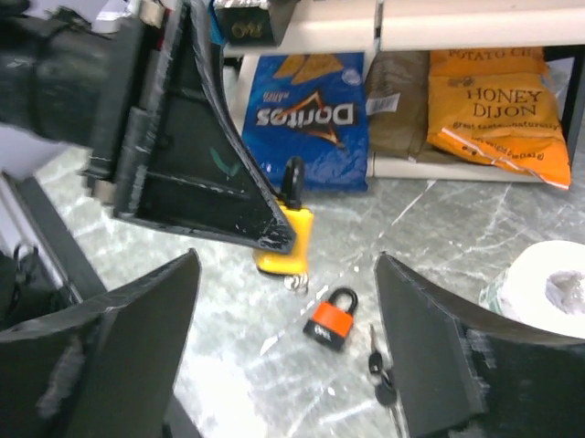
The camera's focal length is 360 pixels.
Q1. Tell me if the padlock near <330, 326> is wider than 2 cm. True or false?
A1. true

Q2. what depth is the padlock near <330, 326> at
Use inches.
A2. 15.6 in

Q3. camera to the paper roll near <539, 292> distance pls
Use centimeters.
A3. 31.2 cm

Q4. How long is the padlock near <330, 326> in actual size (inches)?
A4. 2.9 in

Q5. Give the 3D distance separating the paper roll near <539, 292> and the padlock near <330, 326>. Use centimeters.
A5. 20.3 cm

